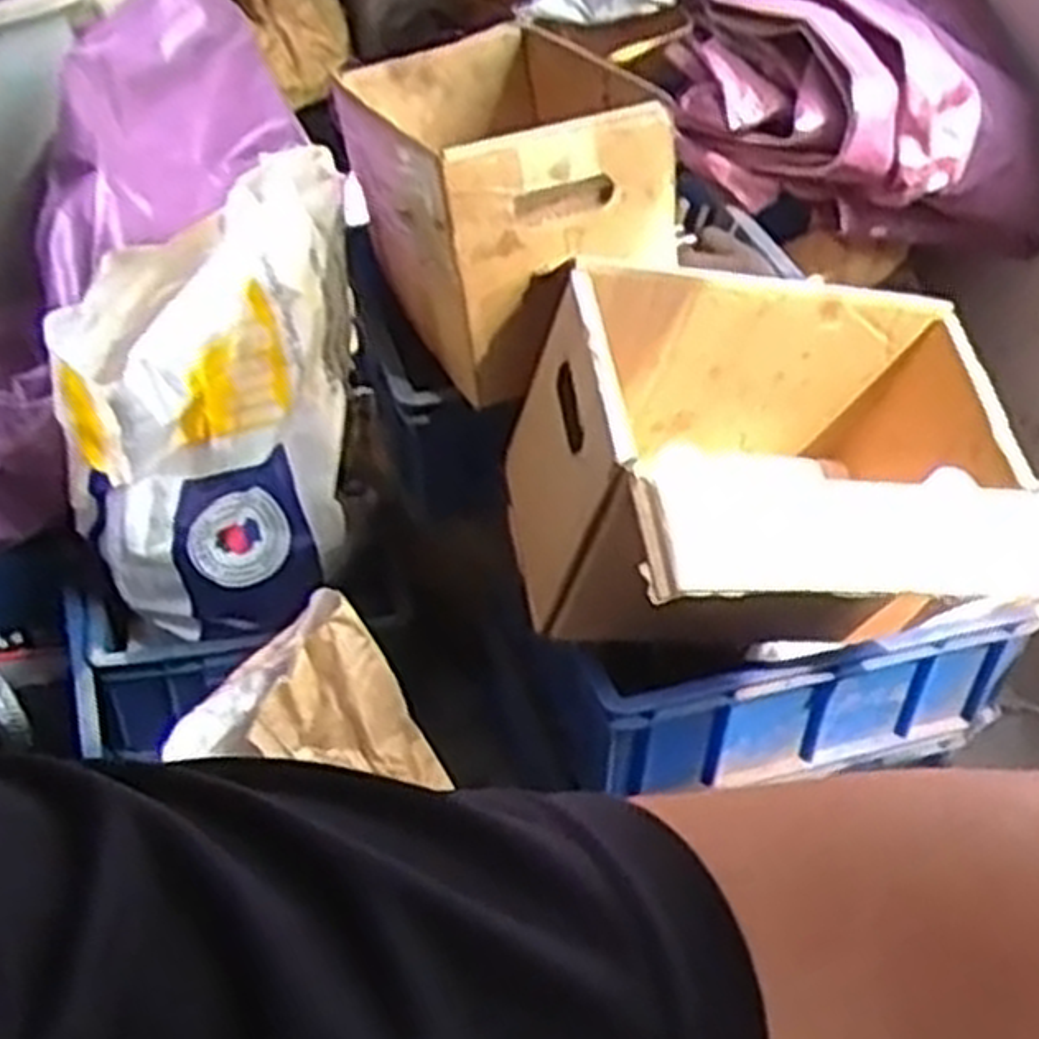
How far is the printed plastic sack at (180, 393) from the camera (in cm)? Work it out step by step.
Edge pixels: (240, 177), (281, 630)
Real size ≈ 38.8 cm
Size in pixels = √((281 − 240)² + (630 − 177)²) = 455 px
Focal length ≈ 1260 px
Distance from the camera = focal length × real size ÷ size in pixels = 1260 × 38.8 ÷ 455 = 107.4 cm
